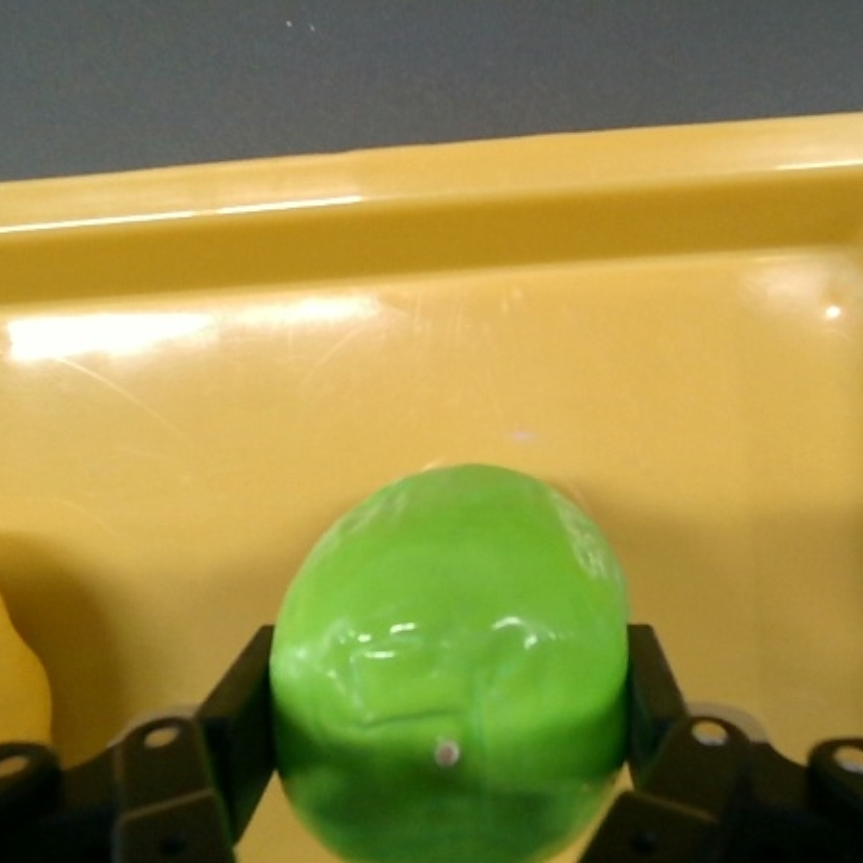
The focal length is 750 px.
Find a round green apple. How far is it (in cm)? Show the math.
Position in the image: (446, 656)
Opposite edges: (271, 664), (627, 664)
Size in pixels = 627 - 271 = 356 px
Physical size ≈ 6.2 cm
Distance = focal length · physical size / size in pixels = 750 · 6.2 / 356 = 13.1 cm
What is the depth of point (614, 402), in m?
0.192
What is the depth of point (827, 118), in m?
0.168
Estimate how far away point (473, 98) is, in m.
0.197
